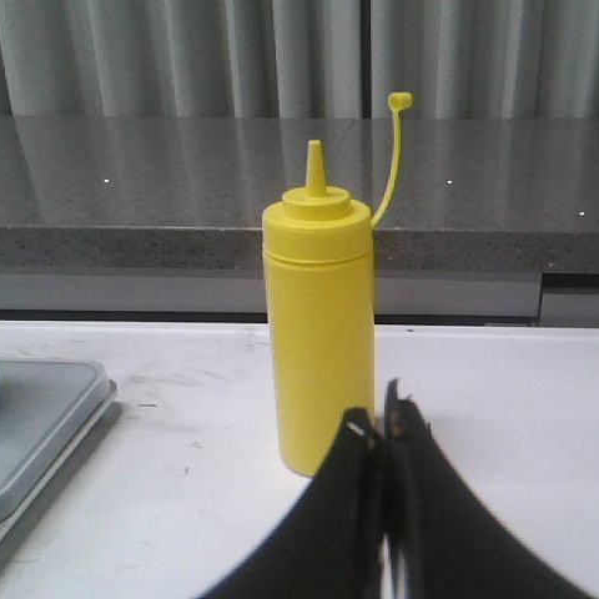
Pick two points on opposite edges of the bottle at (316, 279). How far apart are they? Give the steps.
Real span ≈ 6.0 cm
Edges: (265, 273), (374, 287)
Span in pixels = sqrt((374 - 265)^2 + (287 - 273)^2) = 110 px
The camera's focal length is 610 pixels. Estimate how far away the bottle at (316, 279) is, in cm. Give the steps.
Distance = focal length * real span / span in pixels = 610 * 6.0 / 110 = 33.3 cm
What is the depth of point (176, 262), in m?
0.547
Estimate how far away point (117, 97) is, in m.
1.120
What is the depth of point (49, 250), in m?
0.551
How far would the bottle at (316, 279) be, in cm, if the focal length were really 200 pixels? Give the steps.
Distance = focal length * real span / span in pixels = 200 * 6.0 / 110 = 10.9 cm
